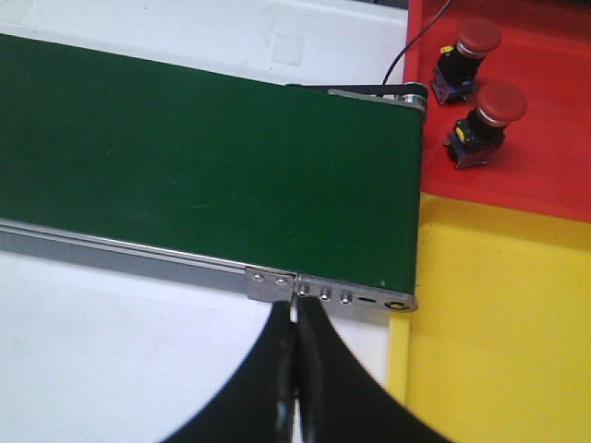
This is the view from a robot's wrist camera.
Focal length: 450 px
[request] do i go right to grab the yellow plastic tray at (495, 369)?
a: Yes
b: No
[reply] a
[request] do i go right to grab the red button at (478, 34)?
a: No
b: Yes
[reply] b
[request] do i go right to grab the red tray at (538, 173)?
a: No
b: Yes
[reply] b
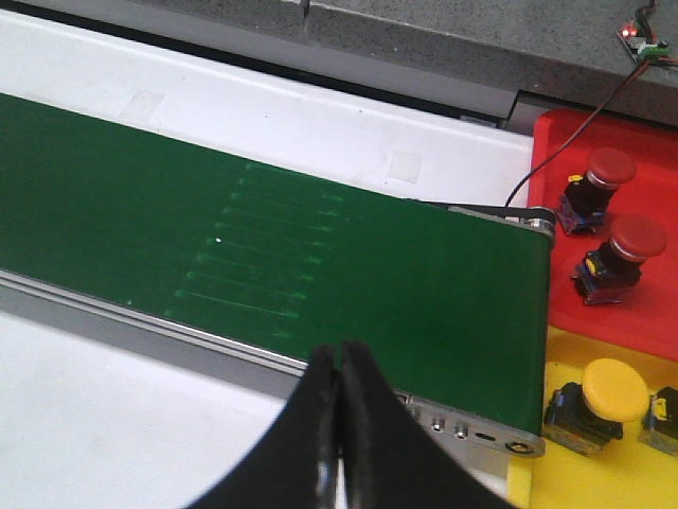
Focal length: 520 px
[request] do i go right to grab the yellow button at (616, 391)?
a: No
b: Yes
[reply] b
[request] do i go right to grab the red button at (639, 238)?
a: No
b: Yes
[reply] b
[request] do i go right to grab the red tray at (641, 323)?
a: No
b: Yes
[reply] b
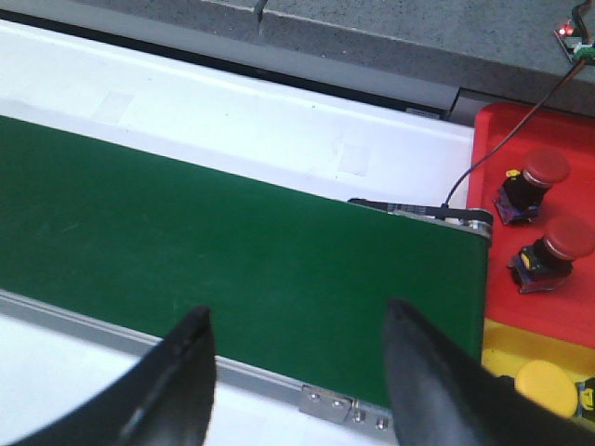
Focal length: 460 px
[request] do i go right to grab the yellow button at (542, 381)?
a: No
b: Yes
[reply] b
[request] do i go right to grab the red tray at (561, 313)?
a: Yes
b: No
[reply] a
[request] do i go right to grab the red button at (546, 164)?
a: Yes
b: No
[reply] a
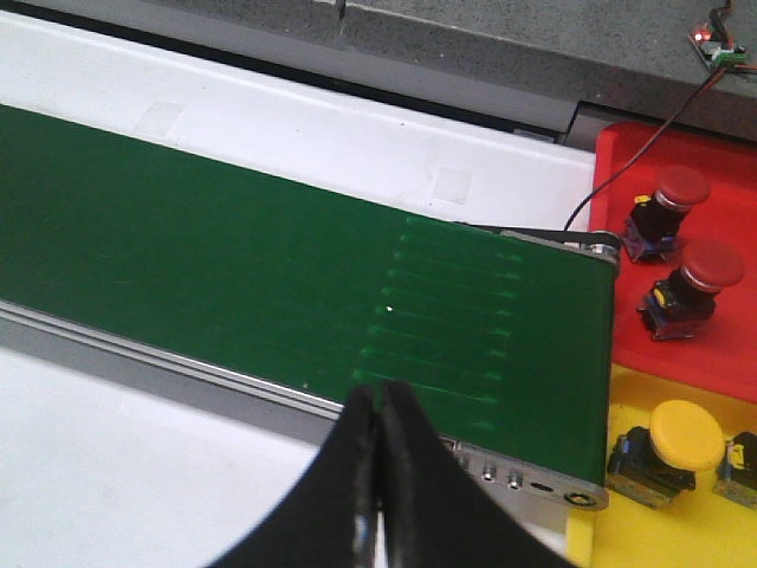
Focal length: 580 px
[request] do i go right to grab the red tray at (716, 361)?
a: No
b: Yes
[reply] b
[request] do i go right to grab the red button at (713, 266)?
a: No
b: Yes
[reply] b
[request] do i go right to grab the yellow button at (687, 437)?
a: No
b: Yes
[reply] b
